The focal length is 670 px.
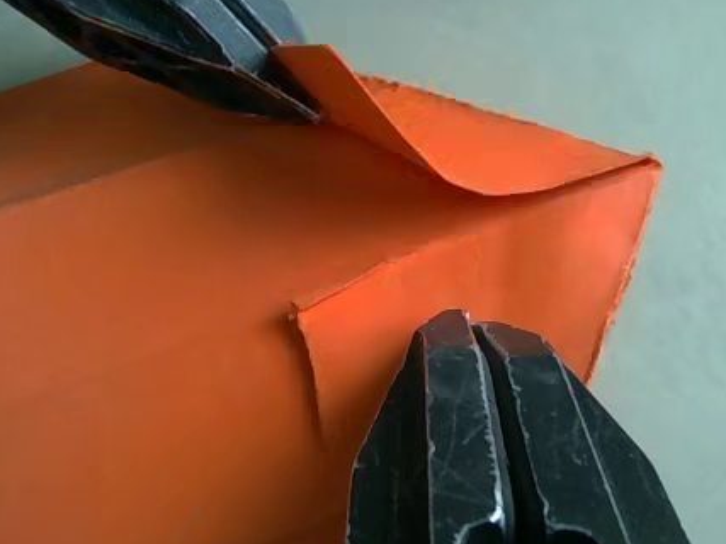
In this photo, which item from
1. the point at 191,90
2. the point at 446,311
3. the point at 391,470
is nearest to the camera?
the point at 391,470

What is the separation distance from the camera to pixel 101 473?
99mm

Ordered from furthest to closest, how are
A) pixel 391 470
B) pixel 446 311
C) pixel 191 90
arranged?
pixel 191 90 > pixel 446 311 > pixel 391 470

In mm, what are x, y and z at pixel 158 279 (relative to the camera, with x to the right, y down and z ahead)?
(-33, 1, 113)

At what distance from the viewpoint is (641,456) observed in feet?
0.217

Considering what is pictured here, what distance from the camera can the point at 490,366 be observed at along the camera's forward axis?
80mm

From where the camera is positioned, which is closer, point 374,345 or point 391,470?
point 391,470

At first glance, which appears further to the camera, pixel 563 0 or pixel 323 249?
pixel 563 0

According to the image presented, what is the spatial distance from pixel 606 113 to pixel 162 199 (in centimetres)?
8.3

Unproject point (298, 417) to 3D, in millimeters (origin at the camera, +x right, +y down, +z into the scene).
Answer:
(-9, 21, 99)

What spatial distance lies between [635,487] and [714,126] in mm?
82

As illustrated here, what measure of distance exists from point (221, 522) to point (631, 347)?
0.216ft

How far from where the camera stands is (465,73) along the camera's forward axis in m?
0.131

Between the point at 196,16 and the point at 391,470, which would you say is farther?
the point at 196,16

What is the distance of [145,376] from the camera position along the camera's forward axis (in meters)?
0.105

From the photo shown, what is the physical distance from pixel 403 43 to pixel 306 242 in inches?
2.04

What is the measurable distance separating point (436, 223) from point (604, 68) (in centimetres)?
5.0

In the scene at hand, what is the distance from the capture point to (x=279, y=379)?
102 mm

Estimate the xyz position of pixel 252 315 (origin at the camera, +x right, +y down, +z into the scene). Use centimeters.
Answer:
(-1.7, 0.7, 10.7)

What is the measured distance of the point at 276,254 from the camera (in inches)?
4.45

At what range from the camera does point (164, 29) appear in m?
0.111

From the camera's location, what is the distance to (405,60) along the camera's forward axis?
0.135 metres
